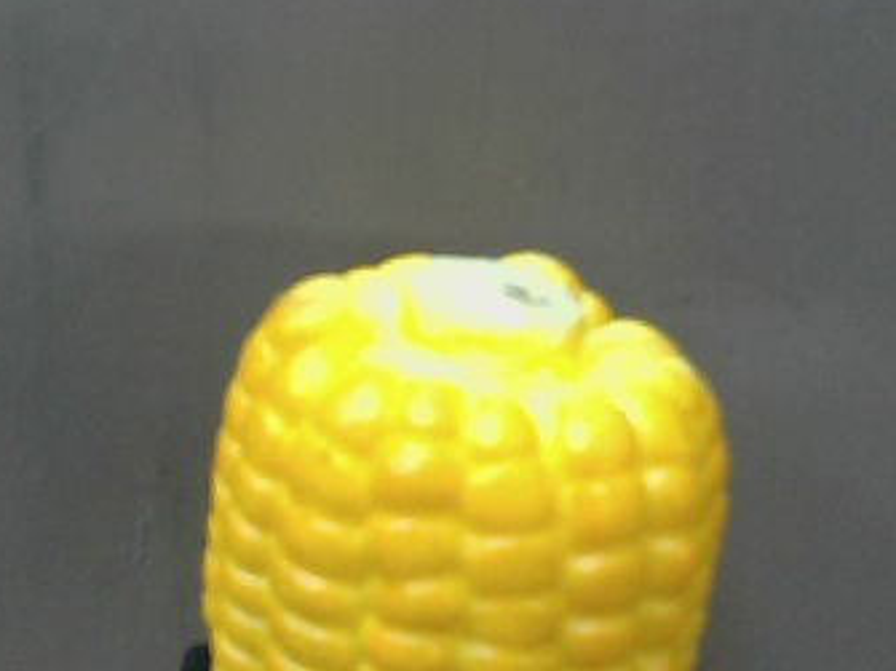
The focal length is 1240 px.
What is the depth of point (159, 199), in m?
0.146
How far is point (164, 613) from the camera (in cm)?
16.4
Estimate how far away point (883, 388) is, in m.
0.142
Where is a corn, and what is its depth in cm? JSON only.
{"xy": [469, 511], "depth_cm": 10.2}
